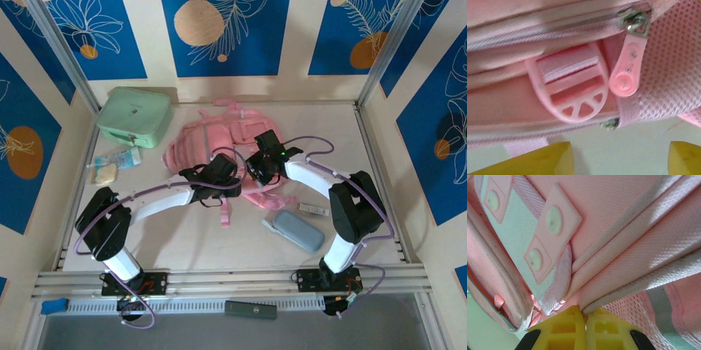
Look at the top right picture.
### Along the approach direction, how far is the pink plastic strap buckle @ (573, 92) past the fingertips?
approximately 1.0 inches

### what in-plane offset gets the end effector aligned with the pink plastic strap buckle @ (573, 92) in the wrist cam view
left: 0.8 inches, up: 0.3 inches

